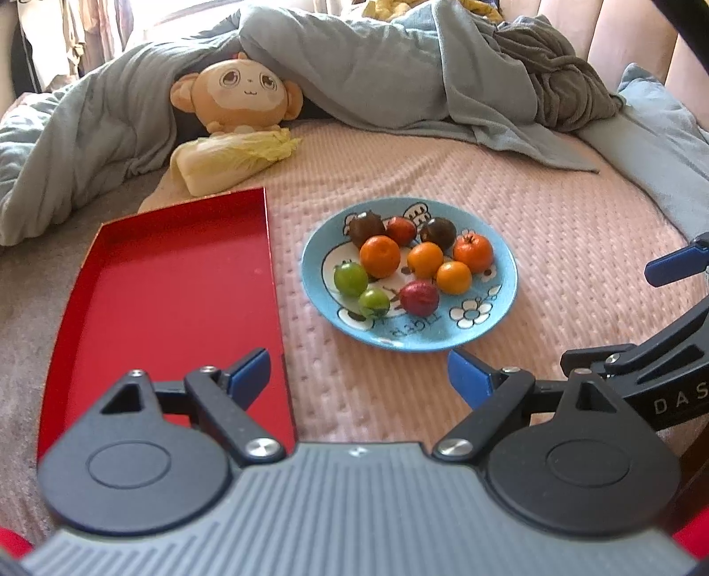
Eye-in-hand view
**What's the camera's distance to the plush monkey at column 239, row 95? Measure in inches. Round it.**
18 inches

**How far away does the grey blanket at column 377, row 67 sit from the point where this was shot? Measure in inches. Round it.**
20 inches

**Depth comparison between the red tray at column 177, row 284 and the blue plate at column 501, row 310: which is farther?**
the red tray

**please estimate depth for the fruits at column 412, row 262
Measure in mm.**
305 millimetres

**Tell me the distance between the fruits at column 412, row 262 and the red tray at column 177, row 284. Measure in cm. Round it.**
25 centimetres

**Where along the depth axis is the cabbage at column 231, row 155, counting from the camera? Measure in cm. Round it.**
42 centimetres

